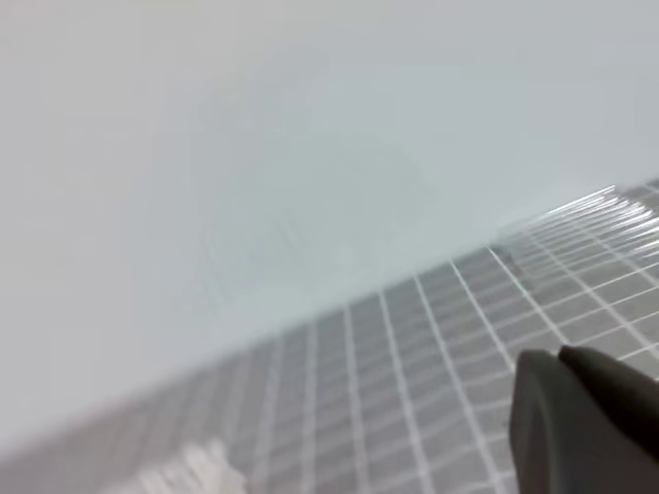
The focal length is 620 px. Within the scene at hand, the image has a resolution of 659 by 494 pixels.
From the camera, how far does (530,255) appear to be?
0.675 metres

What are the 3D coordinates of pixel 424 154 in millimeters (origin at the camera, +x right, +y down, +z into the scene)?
(122, -125, 718)

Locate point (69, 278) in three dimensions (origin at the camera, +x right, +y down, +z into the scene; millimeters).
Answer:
(-303, 18, 769)

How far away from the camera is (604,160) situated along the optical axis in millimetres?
728

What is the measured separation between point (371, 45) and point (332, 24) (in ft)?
0.153

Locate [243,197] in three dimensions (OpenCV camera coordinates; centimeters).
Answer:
(-8.7, -7.8, 73.1)

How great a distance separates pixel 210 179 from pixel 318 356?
236 millimetres

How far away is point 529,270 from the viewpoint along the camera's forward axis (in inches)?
25.45

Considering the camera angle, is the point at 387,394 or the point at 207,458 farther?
the point at 387,394

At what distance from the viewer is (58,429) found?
0.840m

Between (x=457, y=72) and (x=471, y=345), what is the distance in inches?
11.94

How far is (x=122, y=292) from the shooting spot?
777 millimetres

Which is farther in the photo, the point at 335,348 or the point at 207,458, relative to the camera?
the point at 335,348

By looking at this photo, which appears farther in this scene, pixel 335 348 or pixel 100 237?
pixel 100 237

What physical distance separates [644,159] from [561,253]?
0.184 m

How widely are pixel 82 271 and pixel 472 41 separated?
520mm

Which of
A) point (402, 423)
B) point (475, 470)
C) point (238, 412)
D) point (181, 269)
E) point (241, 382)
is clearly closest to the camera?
point (475, 470)

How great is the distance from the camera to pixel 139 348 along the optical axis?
81.0 cm

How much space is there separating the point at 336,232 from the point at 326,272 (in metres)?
0.054

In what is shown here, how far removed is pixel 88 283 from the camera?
772mm

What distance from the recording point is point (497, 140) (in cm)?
71.5

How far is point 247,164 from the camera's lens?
28.03 inches

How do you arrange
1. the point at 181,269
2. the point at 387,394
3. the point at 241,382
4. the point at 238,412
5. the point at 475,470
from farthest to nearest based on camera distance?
the point at 181,269 > the point at 241,382 > the point at 238,412 > the point at 387,394 > the point at 475,470
